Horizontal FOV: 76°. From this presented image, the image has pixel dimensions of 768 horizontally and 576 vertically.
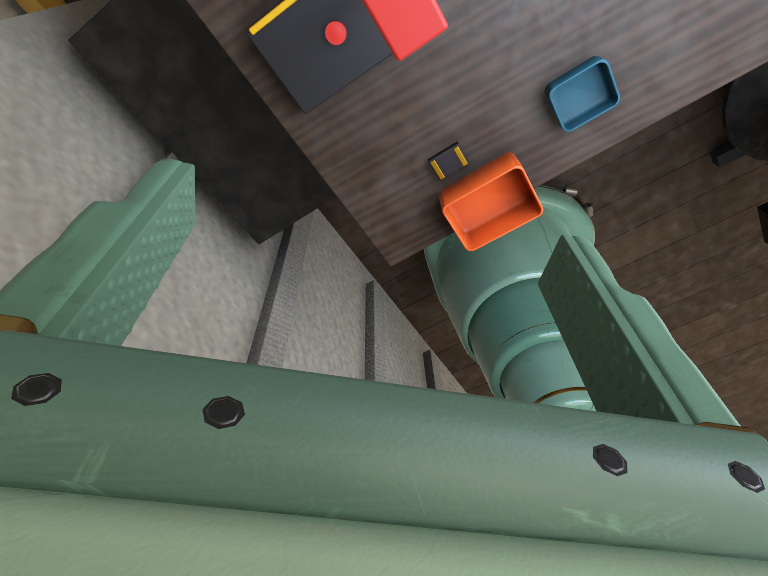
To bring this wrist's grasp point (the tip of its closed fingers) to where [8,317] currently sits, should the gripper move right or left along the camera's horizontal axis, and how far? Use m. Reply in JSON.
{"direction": "left", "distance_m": 0.056}

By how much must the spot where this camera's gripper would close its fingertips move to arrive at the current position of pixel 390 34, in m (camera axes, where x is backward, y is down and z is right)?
(-0.058, -0.090, 0.004)

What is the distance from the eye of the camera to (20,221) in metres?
0.57

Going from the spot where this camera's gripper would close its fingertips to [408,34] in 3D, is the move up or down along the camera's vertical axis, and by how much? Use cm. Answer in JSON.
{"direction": "up", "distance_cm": 9.0}

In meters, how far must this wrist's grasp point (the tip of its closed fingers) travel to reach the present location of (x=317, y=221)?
1.27

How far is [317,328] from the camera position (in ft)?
3.60

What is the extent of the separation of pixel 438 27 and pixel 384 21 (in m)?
0.02

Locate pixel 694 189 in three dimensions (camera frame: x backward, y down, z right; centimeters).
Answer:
(-149.8, -30.1, 95.0)

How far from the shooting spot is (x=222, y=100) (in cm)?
81.1

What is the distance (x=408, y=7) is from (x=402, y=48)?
0.052 feet

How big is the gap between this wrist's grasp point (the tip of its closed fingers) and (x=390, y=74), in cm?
47.5

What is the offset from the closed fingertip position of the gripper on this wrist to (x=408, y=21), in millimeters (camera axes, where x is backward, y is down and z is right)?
(-56, -94, 11)

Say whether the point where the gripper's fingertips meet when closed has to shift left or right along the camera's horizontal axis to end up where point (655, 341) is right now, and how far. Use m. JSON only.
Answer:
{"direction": "right", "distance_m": 0.064}

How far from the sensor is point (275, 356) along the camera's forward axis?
2.782 feet

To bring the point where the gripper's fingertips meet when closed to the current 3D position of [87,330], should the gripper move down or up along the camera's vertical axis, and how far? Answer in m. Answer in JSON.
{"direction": "down", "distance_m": 0.026}

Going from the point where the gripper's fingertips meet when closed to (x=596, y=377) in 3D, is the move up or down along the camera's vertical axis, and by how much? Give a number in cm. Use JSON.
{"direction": "down", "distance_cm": 4.1}

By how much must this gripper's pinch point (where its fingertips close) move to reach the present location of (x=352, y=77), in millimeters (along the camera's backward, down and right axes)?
(-389, -214, -34)

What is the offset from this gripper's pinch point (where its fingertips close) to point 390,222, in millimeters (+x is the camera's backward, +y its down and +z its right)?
(-530, -73, 10)

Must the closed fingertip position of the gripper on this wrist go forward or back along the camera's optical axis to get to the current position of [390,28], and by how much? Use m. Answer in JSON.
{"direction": "forward", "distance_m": 0.057}
